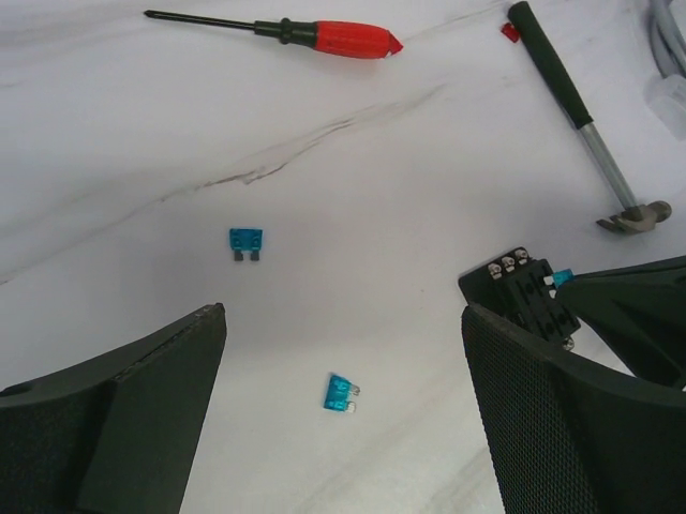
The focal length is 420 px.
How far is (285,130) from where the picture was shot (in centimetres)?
27.6

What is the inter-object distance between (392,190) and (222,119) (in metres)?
0.122

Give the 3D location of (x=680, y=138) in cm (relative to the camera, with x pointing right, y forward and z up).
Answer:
(37.2, 45.8, 13.3)

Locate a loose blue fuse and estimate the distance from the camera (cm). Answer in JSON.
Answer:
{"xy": [248, 242], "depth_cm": 24.4}

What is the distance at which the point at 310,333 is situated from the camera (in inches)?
9.65

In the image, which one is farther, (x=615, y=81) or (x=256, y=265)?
(x=615, y=81)

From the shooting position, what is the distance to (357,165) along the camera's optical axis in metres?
0.290

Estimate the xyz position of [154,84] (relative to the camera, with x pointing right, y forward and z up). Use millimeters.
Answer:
(-114, 252, 106)

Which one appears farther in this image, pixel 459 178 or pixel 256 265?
pixel 459 178

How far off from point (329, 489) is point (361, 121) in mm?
238

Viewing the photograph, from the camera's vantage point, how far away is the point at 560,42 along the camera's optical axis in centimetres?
42.3

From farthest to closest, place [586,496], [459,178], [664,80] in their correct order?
[664,80] → [459,178] → [586,496]

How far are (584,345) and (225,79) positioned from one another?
325 millimetres

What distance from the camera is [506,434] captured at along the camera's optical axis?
4.26 inches

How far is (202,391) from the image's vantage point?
0.421 ft

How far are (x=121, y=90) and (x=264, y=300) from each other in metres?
0.149

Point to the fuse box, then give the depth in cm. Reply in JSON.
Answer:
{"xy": [527, 295], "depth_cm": 28.8}

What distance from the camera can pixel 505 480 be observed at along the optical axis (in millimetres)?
110

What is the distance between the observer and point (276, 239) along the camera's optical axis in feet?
0.831
